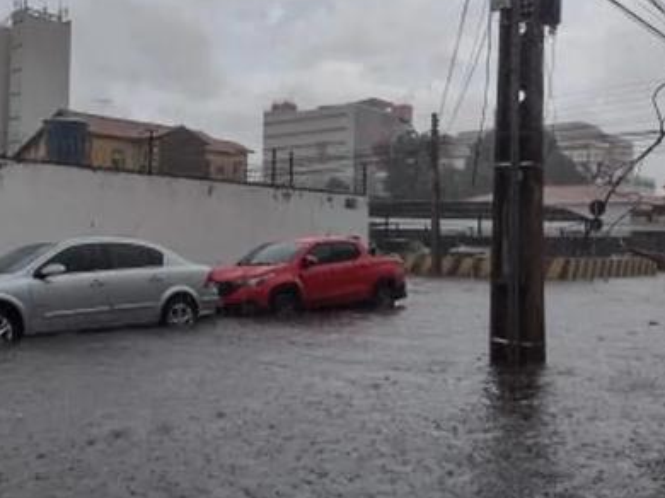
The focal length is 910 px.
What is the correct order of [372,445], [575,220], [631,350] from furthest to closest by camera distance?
[575,220] > [631,350] > [372,445]

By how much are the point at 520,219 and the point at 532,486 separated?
5.62m

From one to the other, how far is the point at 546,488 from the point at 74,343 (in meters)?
8.10

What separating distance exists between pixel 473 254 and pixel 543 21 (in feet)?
90.2

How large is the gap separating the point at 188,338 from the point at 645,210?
208 feet

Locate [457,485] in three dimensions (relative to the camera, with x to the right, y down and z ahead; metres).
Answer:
(0.78, 1.48, 5.88)

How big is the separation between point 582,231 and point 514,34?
4081 centimetres

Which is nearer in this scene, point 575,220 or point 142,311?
point 142,311

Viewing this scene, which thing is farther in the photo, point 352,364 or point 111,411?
point 352,364

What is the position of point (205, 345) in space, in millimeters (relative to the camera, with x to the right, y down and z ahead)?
(-1742, 1317, 12540)

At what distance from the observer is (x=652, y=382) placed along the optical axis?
408 inches

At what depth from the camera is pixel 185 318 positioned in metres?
14.9

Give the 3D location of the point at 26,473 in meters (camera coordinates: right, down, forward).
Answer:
(-1.97, 1.44, 5.87)

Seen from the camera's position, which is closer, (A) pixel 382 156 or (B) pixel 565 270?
(B) pixel 565 270

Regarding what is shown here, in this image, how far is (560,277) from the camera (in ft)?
109

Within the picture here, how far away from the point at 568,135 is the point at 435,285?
1314 inches

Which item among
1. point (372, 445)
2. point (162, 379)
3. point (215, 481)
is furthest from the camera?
point (162, 379)

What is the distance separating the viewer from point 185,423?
7496 millimetres

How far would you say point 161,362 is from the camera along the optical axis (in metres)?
10.9

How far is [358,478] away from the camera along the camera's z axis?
5.97 metres

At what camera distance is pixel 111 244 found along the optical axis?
13.9 m

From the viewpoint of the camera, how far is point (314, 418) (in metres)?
7.85

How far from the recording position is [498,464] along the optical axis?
6.45m
